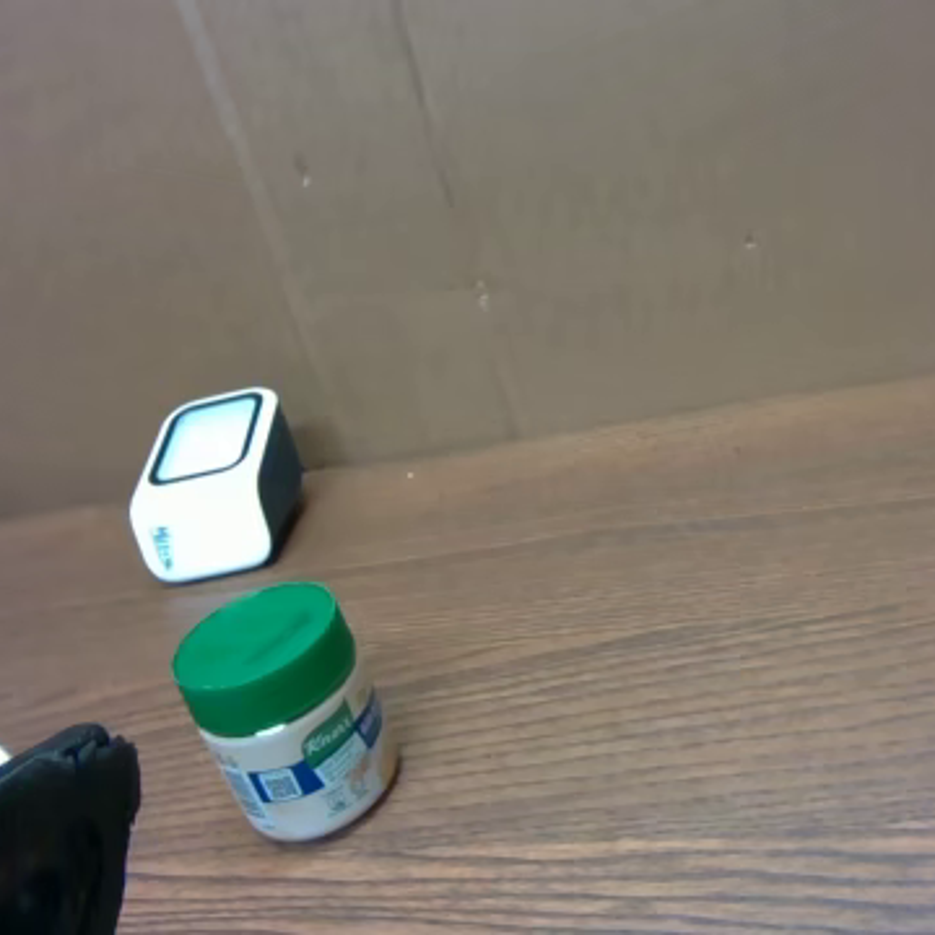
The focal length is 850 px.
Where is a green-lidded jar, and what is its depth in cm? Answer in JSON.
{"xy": [271, 676], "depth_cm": 30.2}
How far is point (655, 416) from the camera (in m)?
0.631
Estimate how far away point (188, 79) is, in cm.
56.9
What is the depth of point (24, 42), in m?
0.573
